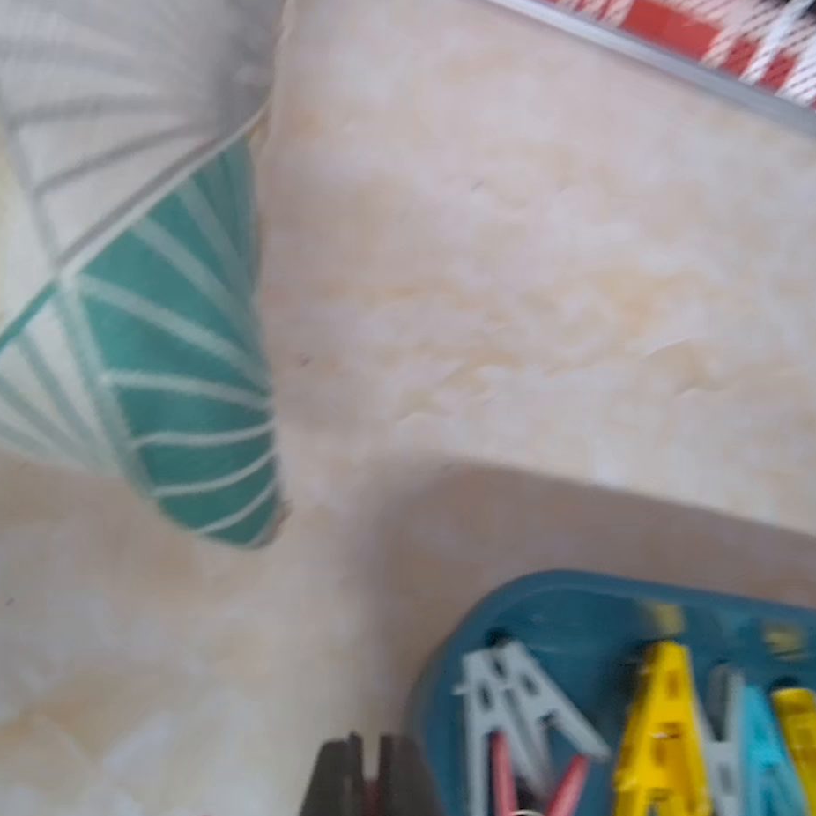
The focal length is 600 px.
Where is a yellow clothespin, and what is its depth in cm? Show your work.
Position in the image: (659, 762)
Opposite edges: (617, 757), (703, 763)
Apparent size = √((703 - 617)² + (763 - 757)²) = 86 px
Actual size ≈ 3.0 cm
Distance = focal length · actual size / apparent size = 600 · 3.0 / 86 = 20.9 cm
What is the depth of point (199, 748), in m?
0.210
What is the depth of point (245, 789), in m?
0.209
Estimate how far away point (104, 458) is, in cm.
13.4
